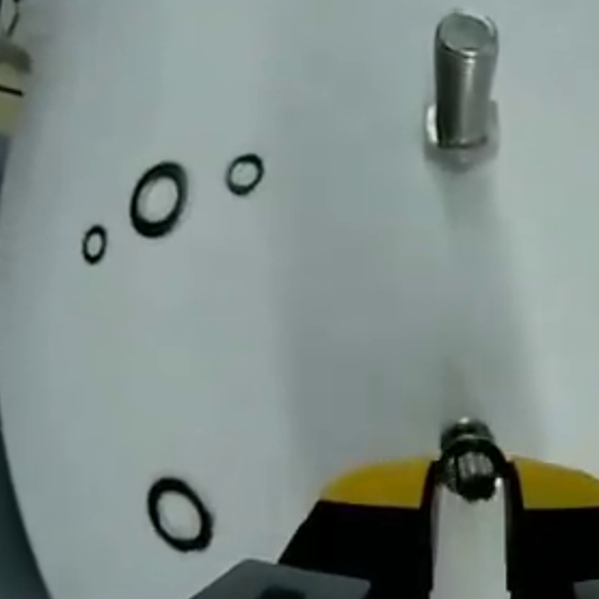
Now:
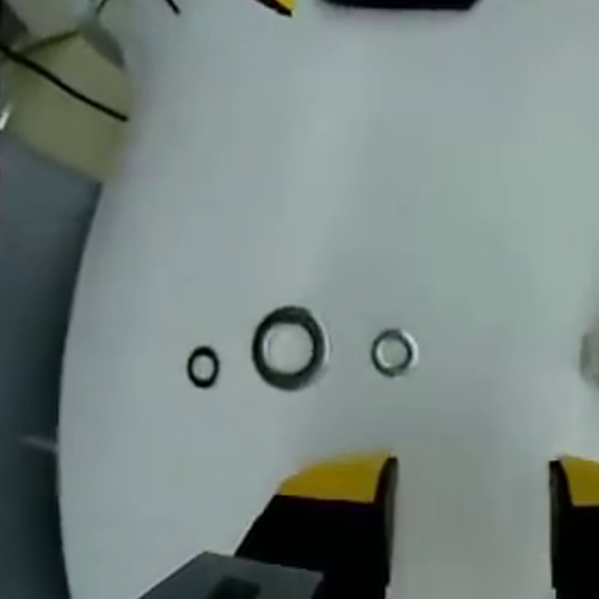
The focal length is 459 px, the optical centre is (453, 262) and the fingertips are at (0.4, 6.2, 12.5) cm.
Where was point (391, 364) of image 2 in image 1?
[245, 184]
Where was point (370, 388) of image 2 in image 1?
[229, 211]
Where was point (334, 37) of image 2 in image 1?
out of view
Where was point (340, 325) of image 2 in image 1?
[197, 163]
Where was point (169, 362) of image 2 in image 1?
[69, 251]
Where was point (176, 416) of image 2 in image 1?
[79, 300]
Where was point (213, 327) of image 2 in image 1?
[99, 207]
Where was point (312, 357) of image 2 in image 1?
[178, 199]
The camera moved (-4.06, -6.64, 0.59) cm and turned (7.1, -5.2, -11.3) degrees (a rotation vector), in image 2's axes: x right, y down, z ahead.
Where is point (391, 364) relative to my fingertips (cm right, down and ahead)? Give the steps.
In image 1: (245, 184)
Lens distortion: too large to triangulate
Estimated depth ≈ 18.4 cm
Right of the camera = (x − centre x) × depth / focal length = (391 − 453) × 18.4 / 459 = -2.5 cm
Down from the camera = (y − centre y) × depth / focal length = (364 − 262) × 18.4 / 459 = 4.1 cm
From the fingertips = (right, down, depth) − fingertips = (-2.5, 4.1, 18.4) − (0.4, 6.2, 12.5) = (-2.9, -2.1, 5.9) cm
Would the fingertips close on that exact spot? no
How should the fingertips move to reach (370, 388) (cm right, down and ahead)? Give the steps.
In image 1: (229, 211)
Lens distortion: too large to triangulate
Estimated depth ≈ 18.1 cm
Right of the camera ≈ -3.4 cm
Down from the camera ≈ 5.2 cm
From the fingertips = (right, down, depth) − fingertips = (-3.4, 5.2, 18.1) − (0.4, 6.2, 12.5) = (-3.8, -1.0, 5.6) cm
Would the fingertips close on that exact spot? no
